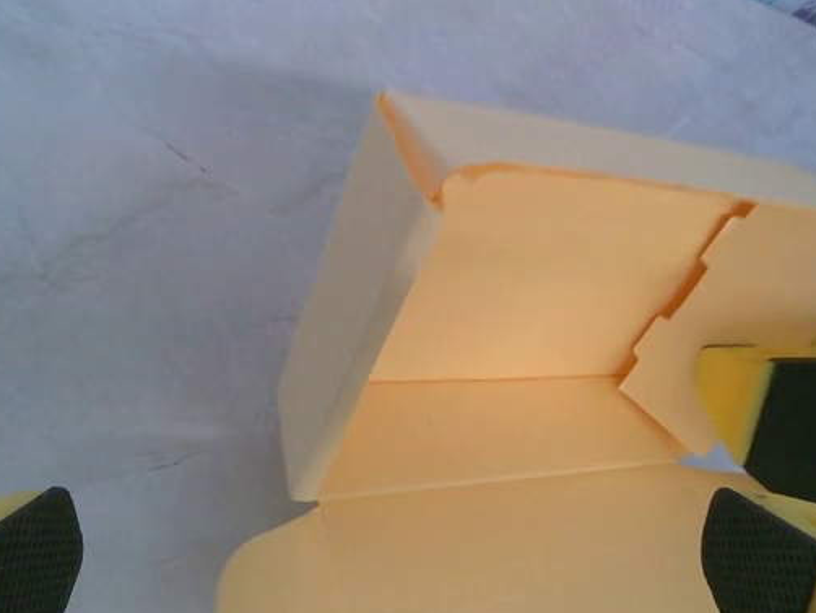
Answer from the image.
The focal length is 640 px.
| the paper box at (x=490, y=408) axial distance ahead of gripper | 4 in |
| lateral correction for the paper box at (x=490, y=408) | right |
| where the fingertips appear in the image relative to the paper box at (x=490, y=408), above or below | below |
